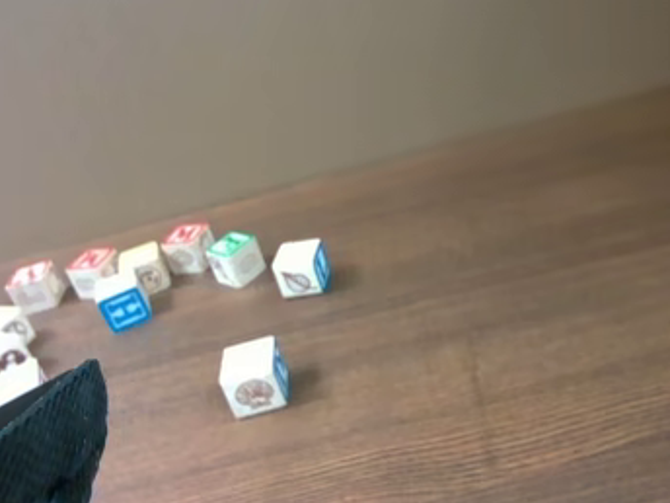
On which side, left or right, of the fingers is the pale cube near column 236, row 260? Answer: Left.
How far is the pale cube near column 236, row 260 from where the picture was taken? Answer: Around 48.6 cm.
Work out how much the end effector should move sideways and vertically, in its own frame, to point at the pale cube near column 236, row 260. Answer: Left by 13.6 cm / down by 19.4 cm.
